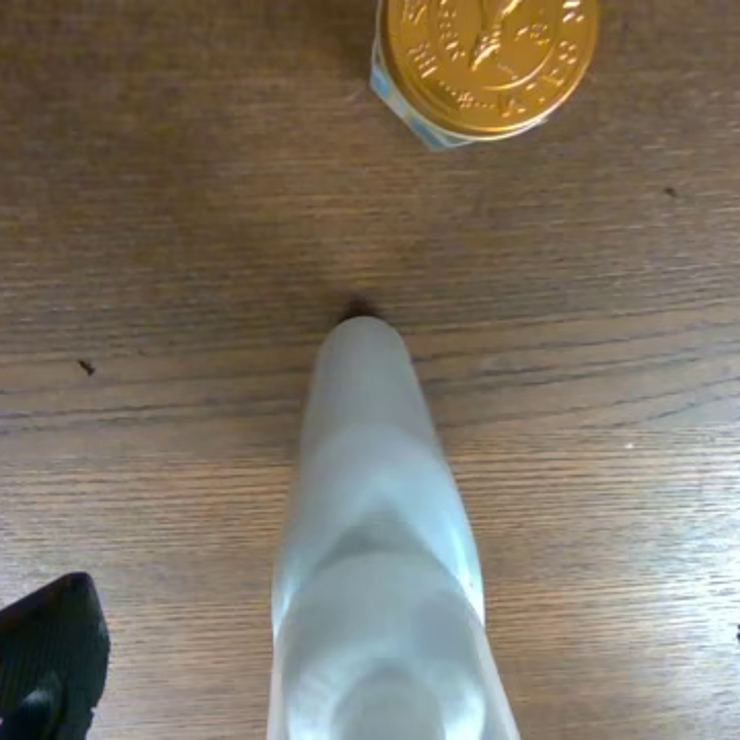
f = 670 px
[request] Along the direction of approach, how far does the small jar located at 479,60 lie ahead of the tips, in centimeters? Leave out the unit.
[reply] 6.2
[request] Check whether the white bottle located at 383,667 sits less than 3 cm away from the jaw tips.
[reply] yes
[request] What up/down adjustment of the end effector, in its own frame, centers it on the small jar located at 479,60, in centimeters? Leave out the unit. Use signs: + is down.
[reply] -7.0
